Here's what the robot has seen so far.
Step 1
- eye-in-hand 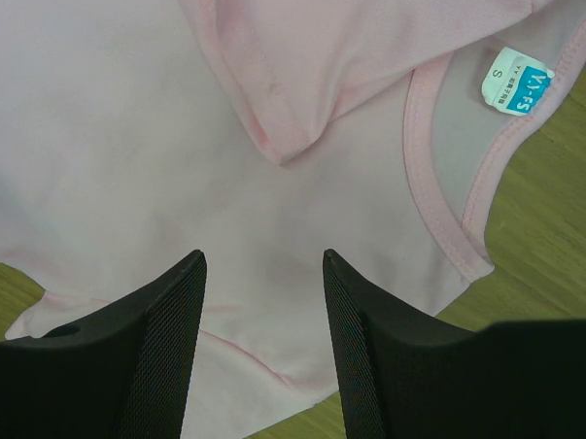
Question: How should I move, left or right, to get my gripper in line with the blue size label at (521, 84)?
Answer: right

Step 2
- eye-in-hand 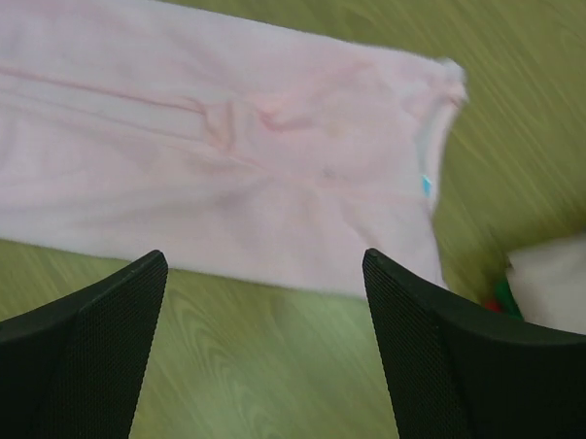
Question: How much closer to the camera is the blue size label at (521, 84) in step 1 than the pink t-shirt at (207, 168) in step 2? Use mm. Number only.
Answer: 159

